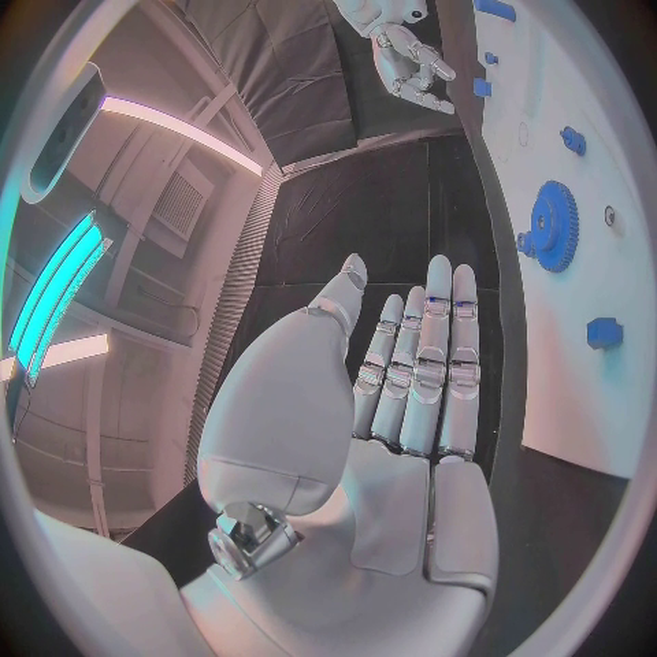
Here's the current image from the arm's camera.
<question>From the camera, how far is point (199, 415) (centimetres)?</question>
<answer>The depth is 122.2 cm.</answer>
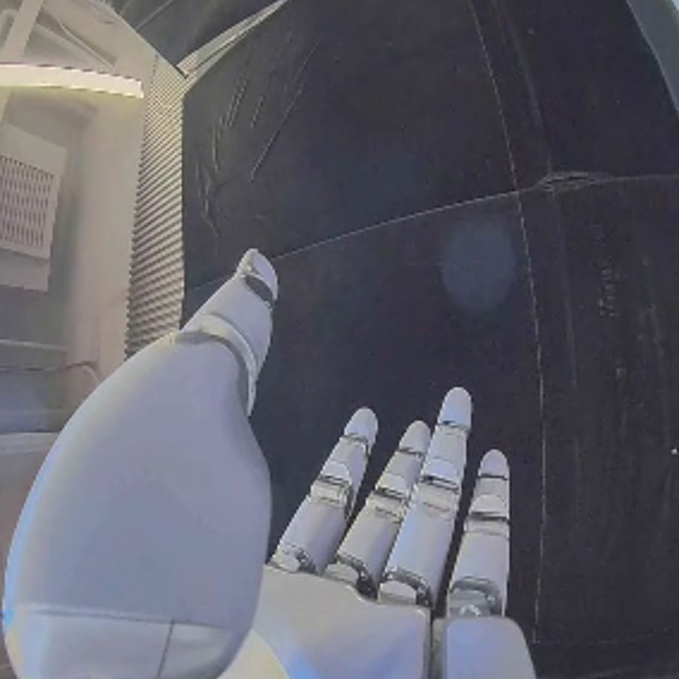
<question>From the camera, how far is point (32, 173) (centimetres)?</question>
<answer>The depth is 126.5 cm.</answer>
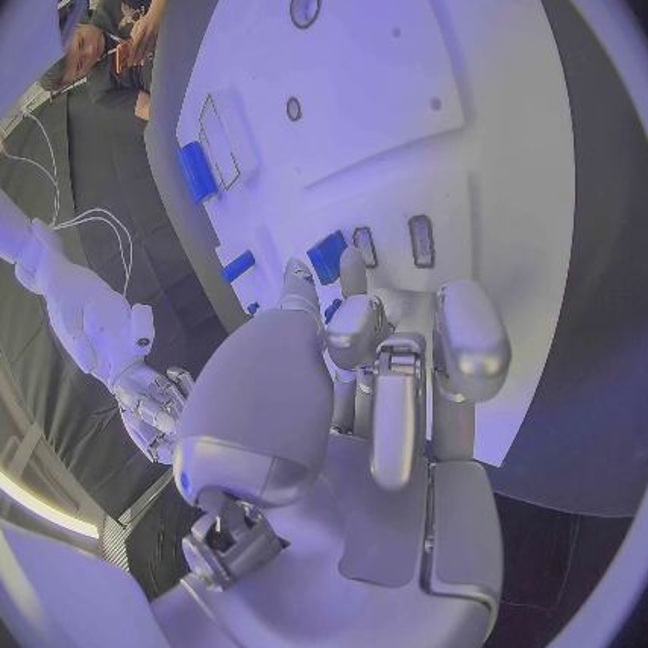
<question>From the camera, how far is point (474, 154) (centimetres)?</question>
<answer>The depth is 6.4 cm.</answer>
